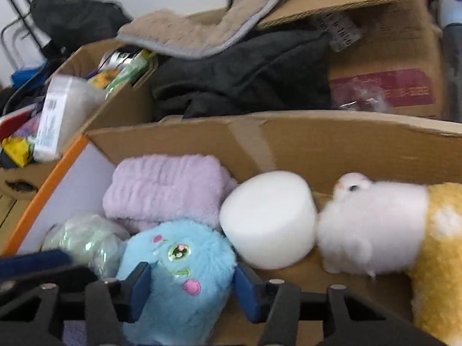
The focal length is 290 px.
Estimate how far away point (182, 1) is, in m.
0.595
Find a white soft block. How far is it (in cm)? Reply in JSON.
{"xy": [268, 218], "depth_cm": 15.9}
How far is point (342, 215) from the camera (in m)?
0.138
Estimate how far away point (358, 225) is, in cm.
13.0
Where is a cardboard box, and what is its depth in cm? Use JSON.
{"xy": [321, 146], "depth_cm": 16.3}
